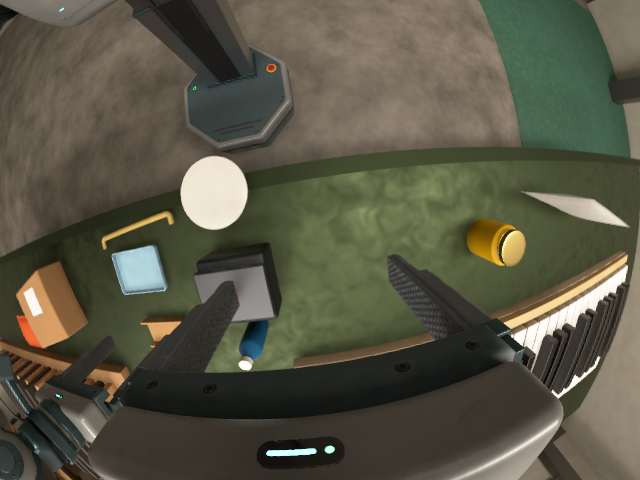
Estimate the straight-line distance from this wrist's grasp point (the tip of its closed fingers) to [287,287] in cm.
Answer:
43.9

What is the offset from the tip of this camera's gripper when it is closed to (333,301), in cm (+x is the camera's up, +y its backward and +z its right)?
(-12.5, -43.8, 4.2)

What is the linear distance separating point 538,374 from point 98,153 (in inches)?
109.41

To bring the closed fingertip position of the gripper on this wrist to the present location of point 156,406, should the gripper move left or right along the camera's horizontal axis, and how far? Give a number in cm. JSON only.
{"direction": "left", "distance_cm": 4.3}

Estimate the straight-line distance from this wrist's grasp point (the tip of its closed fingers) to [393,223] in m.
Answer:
0.45

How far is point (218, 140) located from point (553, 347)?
5.397 feet

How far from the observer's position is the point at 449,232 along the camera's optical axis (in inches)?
24.30

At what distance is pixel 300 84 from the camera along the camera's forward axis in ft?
4.17

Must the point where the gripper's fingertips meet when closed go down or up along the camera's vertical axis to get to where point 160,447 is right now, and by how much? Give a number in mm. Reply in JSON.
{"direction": "down", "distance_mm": 17}

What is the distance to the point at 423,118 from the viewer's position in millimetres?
1335

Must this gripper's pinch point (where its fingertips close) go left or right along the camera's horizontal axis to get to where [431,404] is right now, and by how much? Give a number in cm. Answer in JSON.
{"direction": "right", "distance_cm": 3.4}

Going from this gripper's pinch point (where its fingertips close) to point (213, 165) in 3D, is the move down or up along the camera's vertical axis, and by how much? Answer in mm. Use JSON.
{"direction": "up", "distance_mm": 205}

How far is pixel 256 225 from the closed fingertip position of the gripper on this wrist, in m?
0.42

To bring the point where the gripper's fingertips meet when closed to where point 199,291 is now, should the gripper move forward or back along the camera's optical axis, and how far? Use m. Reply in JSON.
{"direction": "forward", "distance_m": 0.287}

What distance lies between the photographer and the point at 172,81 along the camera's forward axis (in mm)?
1211

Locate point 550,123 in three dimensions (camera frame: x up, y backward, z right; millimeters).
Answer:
(978, -1332, 1934)

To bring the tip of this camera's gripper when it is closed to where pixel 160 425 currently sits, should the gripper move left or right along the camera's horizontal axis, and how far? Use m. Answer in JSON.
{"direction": "left", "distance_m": 0.036}

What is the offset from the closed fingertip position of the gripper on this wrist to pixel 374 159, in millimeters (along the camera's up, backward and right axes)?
(221, -352, 133)

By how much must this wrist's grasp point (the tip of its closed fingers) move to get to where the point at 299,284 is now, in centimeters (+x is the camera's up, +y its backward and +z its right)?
(-7.7, -42.4, -4.4)

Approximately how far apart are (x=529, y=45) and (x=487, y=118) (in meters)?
1.10
